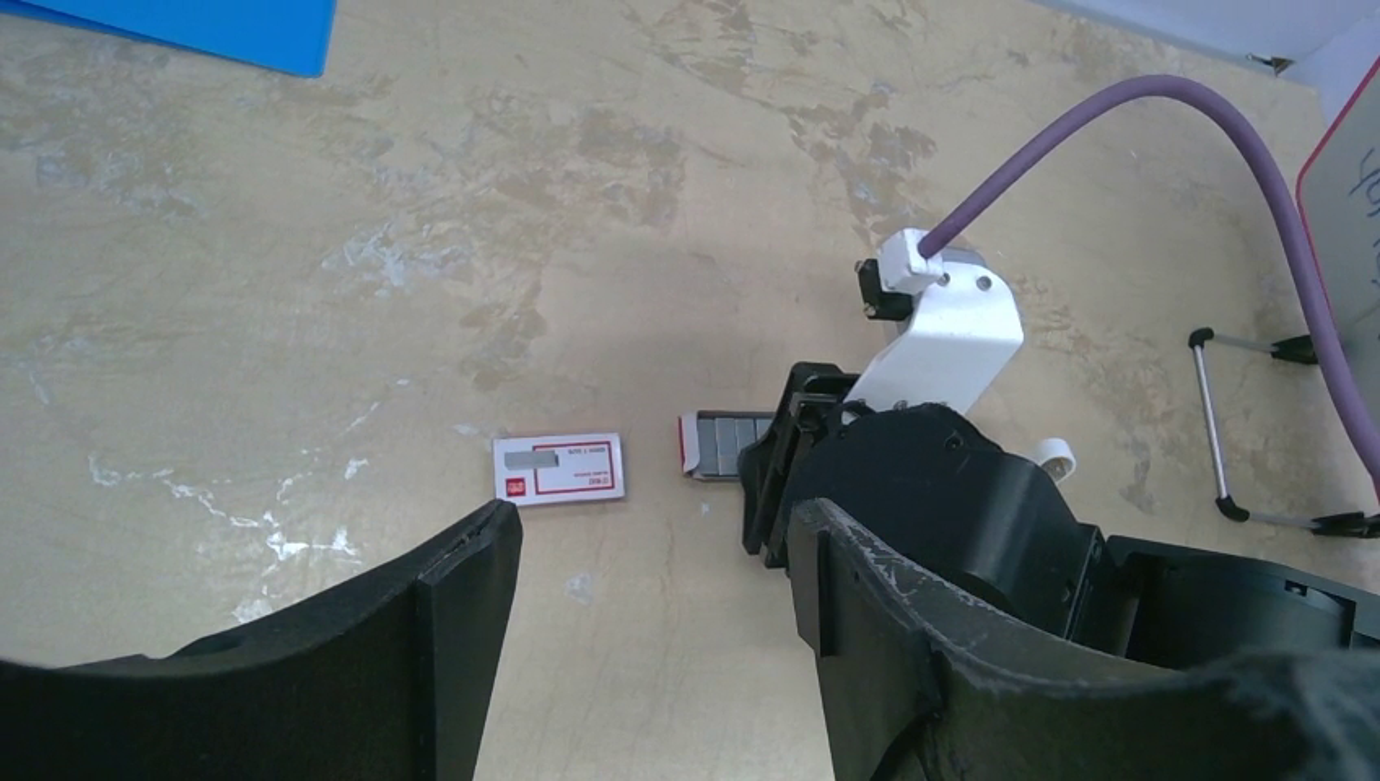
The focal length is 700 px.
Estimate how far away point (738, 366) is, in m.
0.45
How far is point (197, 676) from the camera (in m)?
0.05
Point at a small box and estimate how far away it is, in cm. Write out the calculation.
Pixel: (562, 467)
Edges: (495, 472), (622, 465)
Span in pixels = √((622 - 495)² + (472 - 465)²) = 127 px
True span ≈ 6.7 cm
Distance from the camera = focal length · true span / span in pixels = 700 · 6.7 / 127 = 36.9 cm
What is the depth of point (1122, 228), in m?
0.59
